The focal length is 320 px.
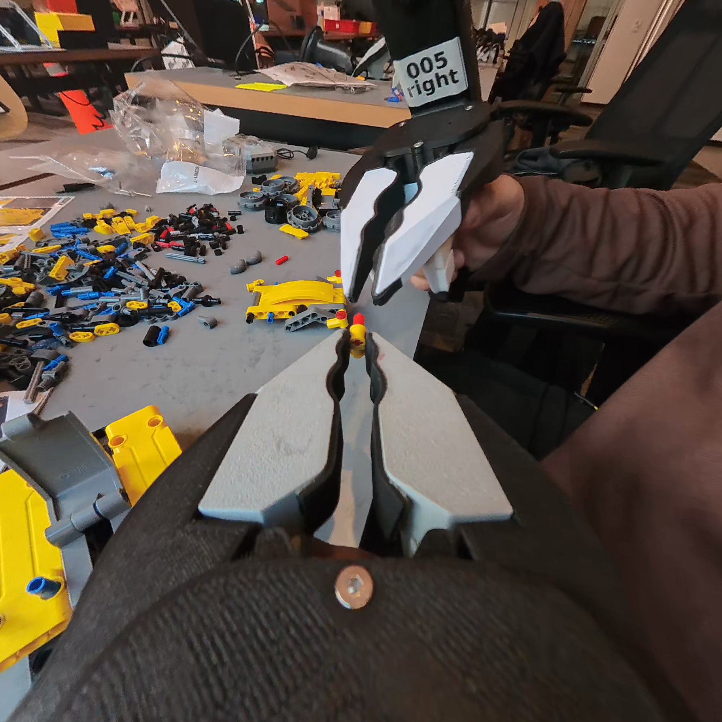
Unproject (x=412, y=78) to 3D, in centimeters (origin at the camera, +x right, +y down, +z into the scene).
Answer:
(3.1, -17.3, 19.8)

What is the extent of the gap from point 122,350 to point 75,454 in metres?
0.130

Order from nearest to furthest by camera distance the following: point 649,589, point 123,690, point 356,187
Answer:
point 123,690
point 649,589
point 356,187

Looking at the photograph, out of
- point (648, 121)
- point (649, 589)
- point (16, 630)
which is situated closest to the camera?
point (16, 630)

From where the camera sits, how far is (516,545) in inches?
2.31

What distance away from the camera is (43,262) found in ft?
0.955

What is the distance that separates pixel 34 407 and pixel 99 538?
12.1 centimetres

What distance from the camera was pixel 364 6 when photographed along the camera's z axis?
4023mm

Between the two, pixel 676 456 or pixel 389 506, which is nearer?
pixel 389 506

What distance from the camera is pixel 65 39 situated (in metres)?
1.408

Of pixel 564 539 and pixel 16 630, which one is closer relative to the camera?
pixel 564 539

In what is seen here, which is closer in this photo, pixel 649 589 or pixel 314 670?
pixel 314 670

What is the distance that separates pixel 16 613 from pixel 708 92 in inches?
53.25

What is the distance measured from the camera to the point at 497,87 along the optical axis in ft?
8.714

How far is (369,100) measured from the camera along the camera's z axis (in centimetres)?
60.9

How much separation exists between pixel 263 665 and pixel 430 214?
0.161 metres

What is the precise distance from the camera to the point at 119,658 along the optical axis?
42mm

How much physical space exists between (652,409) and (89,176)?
0.585m

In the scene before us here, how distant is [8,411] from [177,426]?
0.100 m

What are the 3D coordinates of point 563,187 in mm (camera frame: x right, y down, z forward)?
(162, -139, 260)

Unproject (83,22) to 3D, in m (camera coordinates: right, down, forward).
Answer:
(-1.484, -1.805, 1.708)

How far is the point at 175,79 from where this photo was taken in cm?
67.2

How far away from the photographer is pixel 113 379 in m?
0.213
